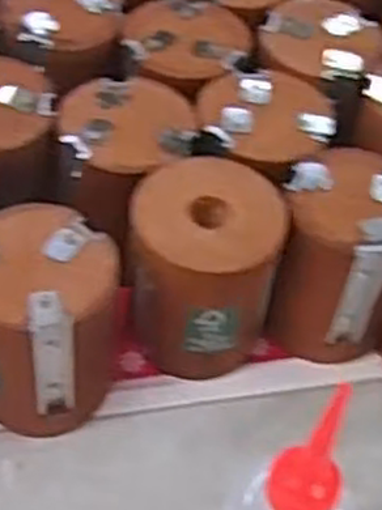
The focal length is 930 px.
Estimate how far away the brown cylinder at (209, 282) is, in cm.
51.3
